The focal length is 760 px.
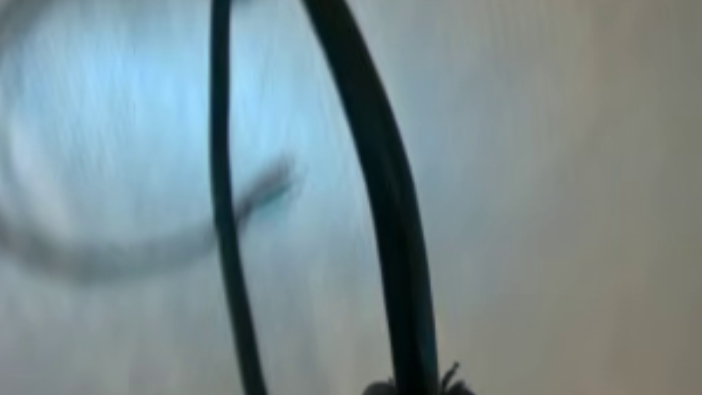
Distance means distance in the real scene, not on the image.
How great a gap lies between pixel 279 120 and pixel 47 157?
0.10 metres

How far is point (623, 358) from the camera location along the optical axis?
50.3 cm

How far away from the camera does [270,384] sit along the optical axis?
1.379 ft

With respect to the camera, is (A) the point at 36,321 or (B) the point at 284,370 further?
(B) the point at 284,370

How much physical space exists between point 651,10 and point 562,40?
61 mm

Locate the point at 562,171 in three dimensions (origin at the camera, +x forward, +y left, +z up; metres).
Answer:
(0.433, -0.124, 0.015)

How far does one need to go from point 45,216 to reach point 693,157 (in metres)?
0.37

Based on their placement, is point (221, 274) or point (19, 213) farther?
point (221, 274)

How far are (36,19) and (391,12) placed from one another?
156 mm

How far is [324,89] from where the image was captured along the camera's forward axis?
1.215ft

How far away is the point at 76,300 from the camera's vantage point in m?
0.37

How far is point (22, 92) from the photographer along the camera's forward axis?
13.02 inches

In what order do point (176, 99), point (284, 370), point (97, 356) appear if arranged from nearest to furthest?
point (176, 99) < point (97, 356) < point (284, 370)

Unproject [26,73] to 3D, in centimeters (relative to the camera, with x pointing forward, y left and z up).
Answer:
(32.9, 13.4, 5.2)

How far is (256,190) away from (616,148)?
214 millimetres

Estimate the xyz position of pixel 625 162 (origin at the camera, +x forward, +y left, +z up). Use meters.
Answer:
(0.445, -0.166, 0.021)

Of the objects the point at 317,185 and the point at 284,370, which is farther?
the point at 284,370

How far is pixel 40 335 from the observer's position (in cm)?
37.2

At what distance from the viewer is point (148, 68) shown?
0.34 metres

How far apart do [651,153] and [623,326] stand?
0.12 m

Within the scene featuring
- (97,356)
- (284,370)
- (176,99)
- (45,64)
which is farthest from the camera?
(284,370)

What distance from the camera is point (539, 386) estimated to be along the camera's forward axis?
0.49m

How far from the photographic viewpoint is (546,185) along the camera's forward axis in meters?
0.43
